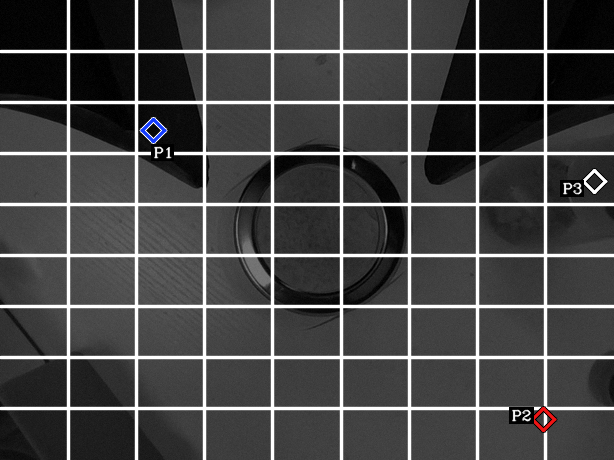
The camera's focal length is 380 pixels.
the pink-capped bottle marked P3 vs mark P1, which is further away The pink-capped bottle marked P3
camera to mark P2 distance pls 24.7 cm
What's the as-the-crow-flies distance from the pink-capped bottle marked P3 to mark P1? 17.5 cm
